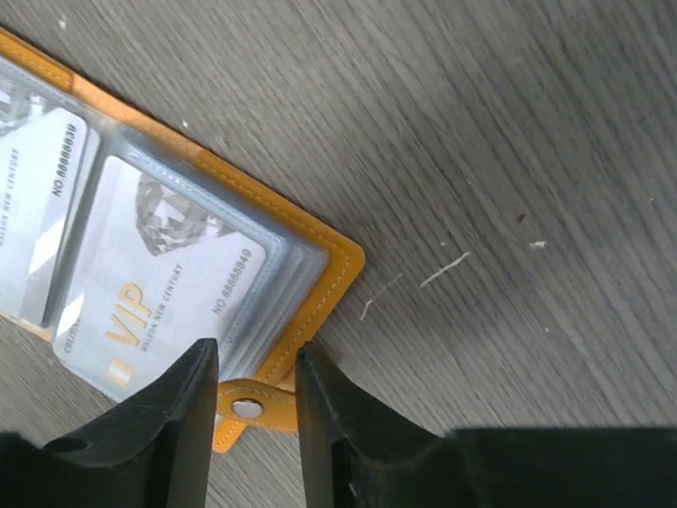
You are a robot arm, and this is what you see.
How far does the hand have to reach forward to get level with the card holder @ (62, 205)? 4.2cm
Please report the left/right offset of the card holder @ (62, 205) from the gripper. 6.1cm to the left
